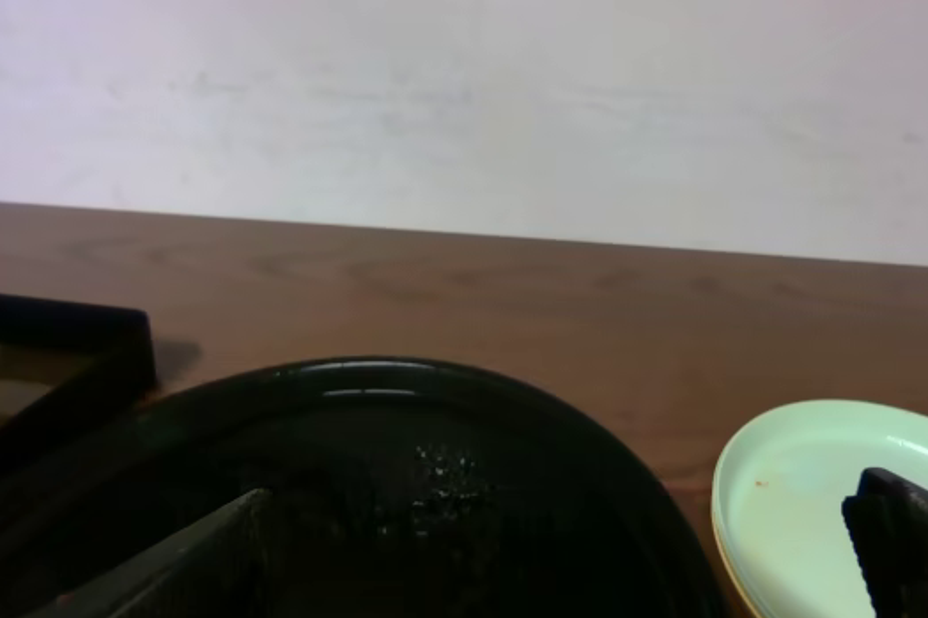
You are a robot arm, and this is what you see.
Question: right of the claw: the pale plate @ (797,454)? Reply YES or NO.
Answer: YES.

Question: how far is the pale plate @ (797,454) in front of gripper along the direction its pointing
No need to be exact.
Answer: 20 centimeters.

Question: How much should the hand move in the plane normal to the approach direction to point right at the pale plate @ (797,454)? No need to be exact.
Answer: 14 centimeters to the right / 14 centimeters down.

